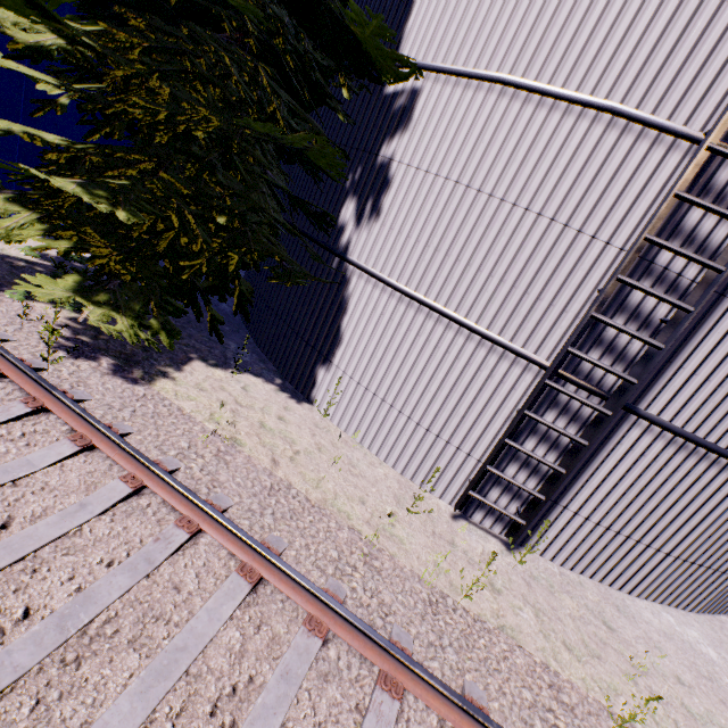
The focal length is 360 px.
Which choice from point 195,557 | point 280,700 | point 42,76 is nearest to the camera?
point 280,700

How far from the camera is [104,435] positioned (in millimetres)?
3934

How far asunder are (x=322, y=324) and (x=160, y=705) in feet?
18.0

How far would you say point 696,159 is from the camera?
396 centimetres

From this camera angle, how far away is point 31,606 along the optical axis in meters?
2.60

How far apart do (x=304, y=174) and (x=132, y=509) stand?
695 cm

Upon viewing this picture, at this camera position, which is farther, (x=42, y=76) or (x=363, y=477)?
(x=42, y=76)

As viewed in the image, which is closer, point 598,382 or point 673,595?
point 598,382

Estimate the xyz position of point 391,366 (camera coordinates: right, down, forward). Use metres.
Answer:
(0.47, 0.05, 6.19)

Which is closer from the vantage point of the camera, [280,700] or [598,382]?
[280,700]

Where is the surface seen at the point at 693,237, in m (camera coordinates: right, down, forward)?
(4.01, -1.55, 4.44)

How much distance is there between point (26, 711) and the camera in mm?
2158

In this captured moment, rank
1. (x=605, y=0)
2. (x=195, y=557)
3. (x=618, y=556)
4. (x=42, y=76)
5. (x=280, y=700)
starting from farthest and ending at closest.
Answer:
(x=42, y=76) > (x=618, y=556) > (x=605, y=0) > (x=195, y=557) > (x=280, y=700)

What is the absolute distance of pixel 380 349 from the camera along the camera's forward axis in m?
6.25

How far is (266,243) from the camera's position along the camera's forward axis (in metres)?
7.24

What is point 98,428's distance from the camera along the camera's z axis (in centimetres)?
391

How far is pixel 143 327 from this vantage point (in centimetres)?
573

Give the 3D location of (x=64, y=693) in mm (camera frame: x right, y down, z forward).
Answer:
(-1891, 2078, 2297)

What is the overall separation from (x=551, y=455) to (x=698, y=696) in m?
3.42

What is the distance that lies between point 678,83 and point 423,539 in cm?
644

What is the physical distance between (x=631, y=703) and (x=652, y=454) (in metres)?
3.00

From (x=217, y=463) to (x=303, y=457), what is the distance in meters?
1.36

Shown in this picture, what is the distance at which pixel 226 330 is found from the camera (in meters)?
8.55
